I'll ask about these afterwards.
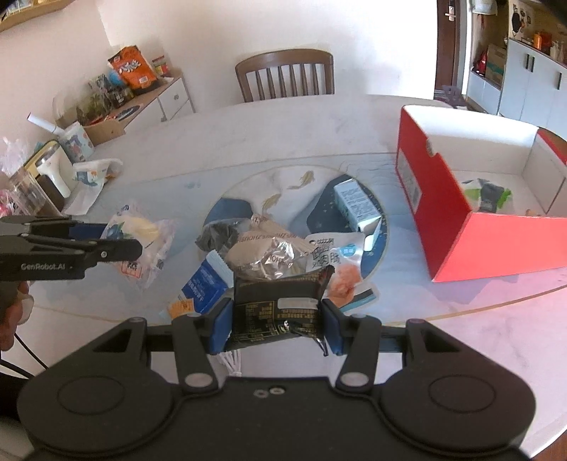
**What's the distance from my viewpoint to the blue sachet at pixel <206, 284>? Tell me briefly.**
About 254 mm from the camera.

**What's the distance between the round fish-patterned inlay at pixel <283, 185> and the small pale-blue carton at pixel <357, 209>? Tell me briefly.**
I get 132 mm.

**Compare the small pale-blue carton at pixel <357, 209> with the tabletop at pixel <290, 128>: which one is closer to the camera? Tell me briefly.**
Closer: the small pale-blue carton

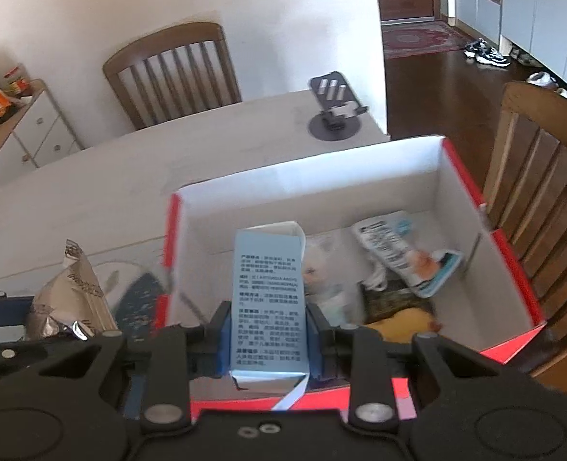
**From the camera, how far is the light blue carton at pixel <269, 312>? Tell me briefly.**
Somewhere near 133 mm.

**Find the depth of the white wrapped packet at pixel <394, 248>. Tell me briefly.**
345 mm.

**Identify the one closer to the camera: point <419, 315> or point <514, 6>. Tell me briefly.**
That would be point <419, 315>.

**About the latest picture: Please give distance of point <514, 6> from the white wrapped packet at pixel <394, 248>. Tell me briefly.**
Best guess: 2215 mm.

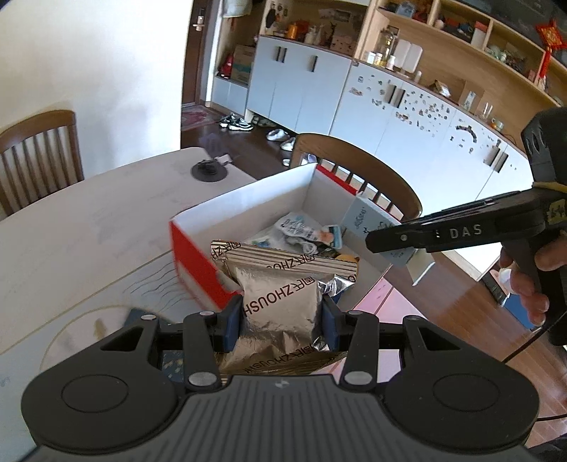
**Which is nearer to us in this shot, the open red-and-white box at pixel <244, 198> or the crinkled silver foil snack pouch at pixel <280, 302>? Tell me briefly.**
The crinkled silver foil snack pouch is in front.

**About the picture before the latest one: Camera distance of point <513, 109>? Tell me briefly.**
I'd estimate 536 mm.

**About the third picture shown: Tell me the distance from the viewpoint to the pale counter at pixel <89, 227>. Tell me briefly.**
Depth: 374 mm.

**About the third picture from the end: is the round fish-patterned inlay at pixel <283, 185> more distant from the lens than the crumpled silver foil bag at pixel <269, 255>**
yep

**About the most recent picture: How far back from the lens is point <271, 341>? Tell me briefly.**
126 mm.

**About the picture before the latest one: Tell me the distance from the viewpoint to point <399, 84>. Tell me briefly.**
Its depth is about 1874 mm.

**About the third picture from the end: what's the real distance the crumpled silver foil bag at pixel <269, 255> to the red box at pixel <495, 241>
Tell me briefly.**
Around 219 mm, point to point.

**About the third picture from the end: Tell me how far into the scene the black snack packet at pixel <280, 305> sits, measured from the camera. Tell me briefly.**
The camera is 130 mm from the black snack packet at pixel <280, 305>.

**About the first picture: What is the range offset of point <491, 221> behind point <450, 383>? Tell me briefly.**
About 115 mm.

